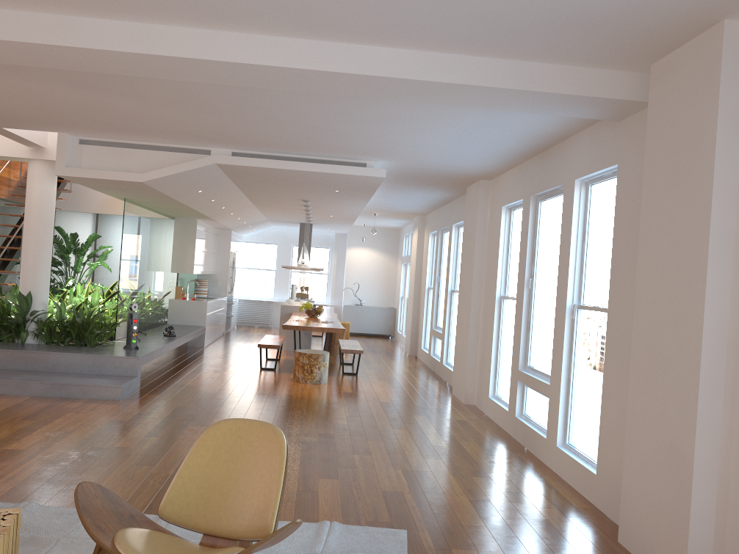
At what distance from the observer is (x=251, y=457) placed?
2.94m

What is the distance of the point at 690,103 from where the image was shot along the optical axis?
11.0ft

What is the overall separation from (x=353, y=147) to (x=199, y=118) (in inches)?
59.9

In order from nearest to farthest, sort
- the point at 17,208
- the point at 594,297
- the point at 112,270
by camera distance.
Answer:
the point at 594,297 → the point at 17,208 → the point at 112,270

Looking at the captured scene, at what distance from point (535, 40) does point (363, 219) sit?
35.0 feet

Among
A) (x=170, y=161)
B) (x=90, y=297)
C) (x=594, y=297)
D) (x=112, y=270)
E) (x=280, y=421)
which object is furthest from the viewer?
(x=112, y=270)

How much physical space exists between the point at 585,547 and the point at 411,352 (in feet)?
29.1

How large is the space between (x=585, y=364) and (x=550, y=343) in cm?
76

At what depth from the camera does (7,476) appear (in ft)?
13.8

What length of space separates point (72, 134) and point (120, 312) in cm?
282

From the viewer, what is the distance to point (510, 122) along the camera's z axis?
16.5 feet

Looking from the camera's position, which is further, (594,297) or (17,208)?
(17,208)

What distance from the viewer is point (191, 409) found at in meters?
6.50

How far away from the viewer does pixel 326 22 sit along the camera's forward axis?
351cm

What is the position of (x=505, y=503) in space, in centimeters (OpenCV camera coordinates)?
(90, 151, 433)

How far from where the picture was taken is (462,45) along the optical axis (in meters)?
3.70

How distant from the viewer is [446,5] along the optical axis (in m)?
3.19

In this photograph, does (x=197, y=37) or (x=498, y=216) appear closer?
(x=197, y=37)

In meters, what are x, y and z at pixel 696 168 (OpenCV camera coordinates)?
(1.64, -0.55, 3.27)

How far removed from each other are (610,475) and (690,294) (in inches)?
60.9

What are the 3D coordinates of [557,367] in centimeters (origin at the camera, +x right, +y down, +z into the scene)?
(152, 74, 526)

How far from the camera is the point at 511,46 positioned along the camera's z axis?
12.1 feet

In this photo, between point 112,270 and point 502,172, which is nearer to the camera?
point 502,172
